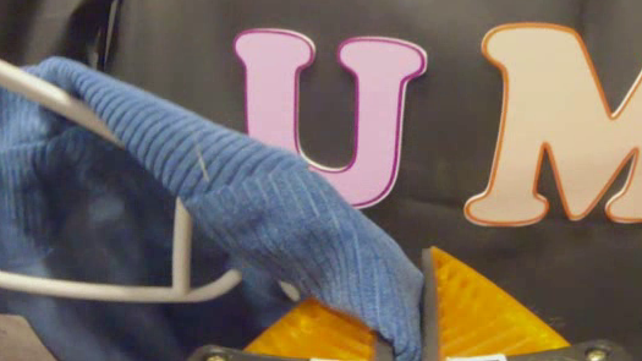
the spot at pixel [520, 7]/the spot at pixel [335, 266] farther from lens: the spot at pixel [520, 7]
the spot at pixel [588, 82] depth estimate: 37.1 cm
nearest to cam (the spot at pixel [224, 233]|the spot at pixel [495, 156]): the spot at pixel [224, 233]
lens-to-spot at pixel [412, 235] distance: 54.1 cm
